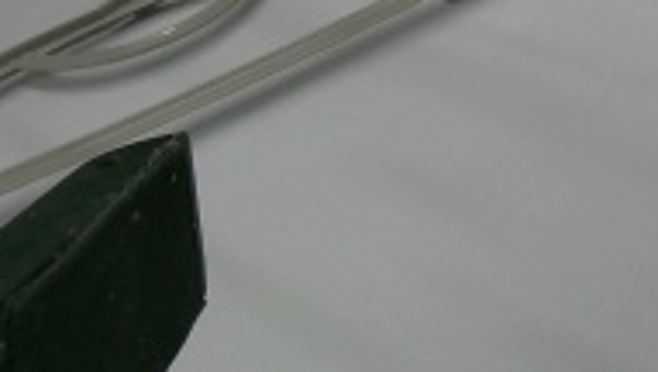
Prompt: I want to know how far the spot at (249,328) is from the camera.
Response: 9.0 in

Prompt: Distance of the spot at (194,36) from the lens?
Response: 13.5 in

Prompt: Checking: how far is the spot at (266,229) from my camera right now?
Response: 10.0 in

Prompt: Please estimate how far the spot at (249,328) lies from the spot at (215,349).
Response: 0.4 in

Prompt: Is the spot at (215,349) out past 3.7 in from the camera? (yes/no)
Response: yes

